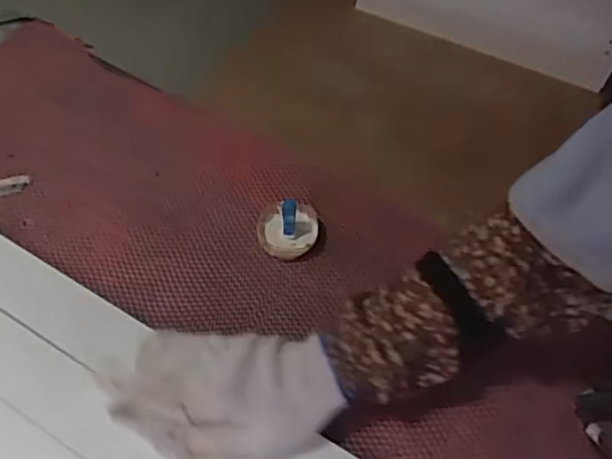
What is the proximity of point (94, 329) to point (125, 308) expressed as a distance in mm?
39

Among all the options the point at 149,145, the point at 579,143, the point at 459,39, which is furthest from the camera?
the point at 459,39

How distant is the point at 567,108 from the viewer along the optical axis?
1.615 m

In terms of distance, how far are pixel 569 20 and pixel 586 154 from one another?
1.317 meters

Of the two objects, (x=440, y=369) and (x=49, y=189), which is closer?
(x=440, y=369)

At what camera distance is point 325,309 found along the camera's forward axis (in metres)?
0.584

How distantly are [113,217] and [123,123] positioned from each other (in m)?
0.140

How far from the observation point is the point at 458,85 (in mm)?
1618

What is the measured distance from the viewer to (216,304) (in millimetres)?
583

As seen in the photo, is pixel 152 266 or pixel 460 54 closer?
pixel 152 266

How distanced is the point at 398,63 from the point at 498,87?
271 mm

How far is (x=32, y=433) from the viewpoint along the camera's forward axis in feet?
1.566

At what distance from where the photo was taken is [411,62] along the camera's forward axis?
1.619 m

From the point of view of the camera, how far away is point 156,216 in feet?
2.086

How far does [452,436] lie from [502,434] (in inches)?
1.74

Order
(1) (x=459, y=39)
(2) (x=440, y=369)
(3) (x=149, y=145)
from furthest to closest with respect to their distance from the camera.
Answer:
(1) (x=459, y=39) → (3) (x=149, y=145) → (2) (x=440, y=369)

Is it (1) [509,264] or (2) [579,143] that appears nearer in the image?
(2) [579,143]

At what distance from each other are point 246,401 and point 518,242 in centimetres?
23.6

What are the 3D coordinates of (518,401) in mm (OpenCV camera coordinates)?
(190, 153, 541)

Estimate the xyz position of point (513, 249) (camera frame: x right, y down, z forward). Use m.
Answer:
(0.148, 0.014, 0.431)

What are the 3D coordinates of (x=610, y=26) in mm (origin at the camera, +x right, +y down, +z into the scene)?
(740, -494, 1482)

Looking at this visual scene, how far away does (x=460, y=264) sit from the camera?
0.449 m

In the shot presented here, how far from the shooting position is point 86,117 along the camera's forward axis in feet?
2.324
